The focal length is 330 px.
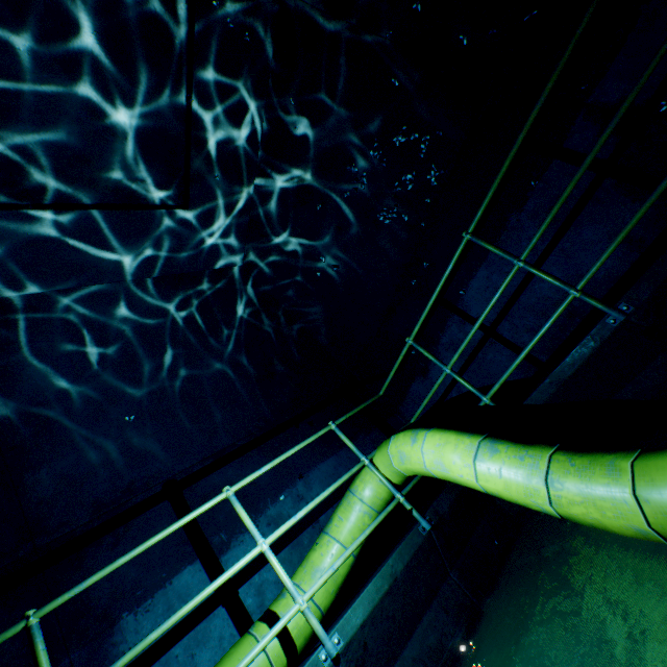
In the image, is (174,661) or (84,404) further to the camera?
(84,404)

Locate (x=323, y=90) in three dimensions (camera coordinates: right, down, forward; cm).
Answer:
(-11, -282, 386)

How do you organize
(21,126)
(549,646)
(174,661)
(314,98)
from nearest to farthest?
(549,646) → (21,126) → (174,661) → (314,98)

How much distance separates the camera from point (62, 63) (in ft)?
7.11

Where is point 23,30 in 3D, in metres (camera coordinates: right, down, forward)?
(-1.73, -1.69, 1.86)

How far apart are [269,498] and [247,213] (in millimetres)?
3631

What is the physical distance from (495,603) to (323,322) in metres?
4.24

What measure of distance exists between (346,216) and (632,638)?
4673 mm

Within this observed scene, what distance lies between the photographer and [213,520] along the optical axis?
3.79 meters

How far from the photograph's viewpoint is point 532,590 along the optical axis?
109 inches

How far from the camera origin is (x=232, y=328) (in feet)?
16.4

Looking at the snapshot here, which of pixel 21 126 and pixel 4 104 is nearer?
pixel 4 104

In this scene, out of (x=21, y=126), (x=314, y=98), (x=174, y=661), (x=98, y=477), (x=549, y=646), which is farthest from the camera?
(x=314, y=98)

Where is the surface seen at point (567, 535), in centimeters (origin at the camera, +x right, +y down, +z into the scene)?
(210, 181, 300)

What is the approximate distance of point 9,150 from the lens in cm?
251

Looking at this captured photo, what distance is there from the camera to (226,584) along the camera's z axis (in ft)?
11.2

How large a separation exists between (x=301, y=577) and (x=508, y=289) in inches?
152

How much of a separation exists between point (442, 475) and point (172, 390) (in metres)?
3.44

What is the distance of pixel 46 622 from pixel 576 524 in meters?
4.63

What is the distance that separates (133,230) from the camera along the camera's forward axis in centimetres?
348

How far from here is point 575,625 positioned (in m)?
2.08

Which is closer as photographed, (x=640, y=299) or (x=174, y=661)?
(x=640, y=299)

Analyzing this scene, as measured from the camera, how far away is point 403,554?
278cm
